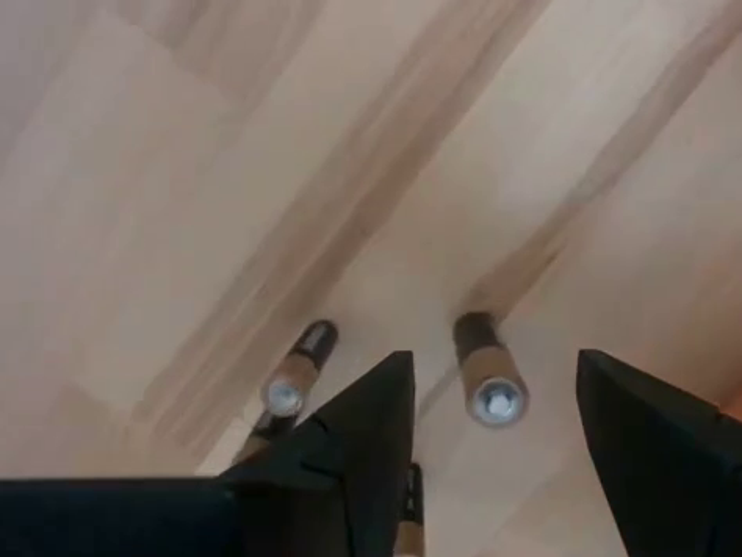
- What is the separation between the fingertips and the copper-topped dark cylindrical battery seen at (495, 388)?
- about 0.5 cm
